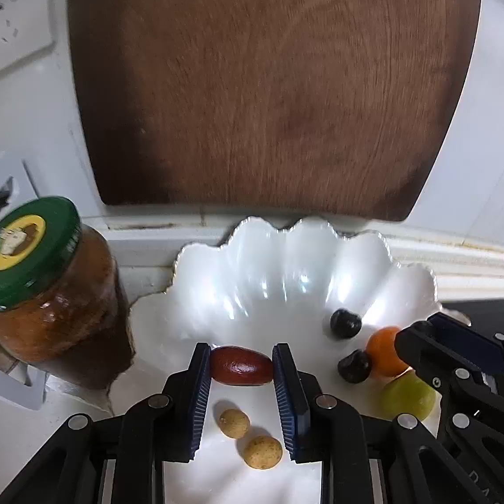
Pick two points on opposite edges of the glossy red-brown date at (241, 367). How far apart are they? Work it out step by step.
True size ≈ 1.7 cm
Edges: (241, 347), (241, 385)
Apparent size = 385 − 347 = 38 px
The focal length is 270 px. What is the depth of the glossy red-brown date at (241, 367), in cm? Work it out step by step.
Depth = focal length × true size / apparent size = 270 × 1.7 / 38 = 12.1 cm
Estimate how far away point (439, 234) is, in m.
0.268
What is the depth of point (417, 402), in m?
0.159
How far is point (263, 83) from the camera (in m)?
0.130
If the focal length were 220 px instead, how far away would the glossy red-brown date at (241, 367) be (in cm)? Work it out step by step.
Depth = focal length × true size / apparent size = 220 × 1.7 / 38 = 9.8 cm
